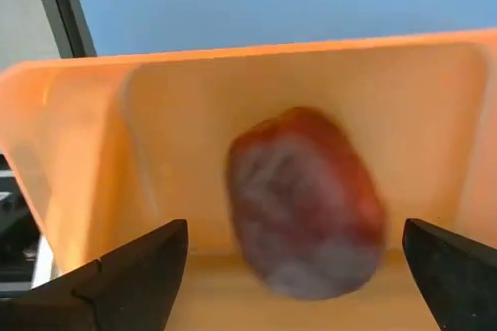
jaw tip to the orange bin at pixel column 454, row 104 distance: 9.9 cm
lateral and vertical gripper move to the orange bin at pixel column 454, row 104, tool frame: 7.6 cm right; 3.4 cm up
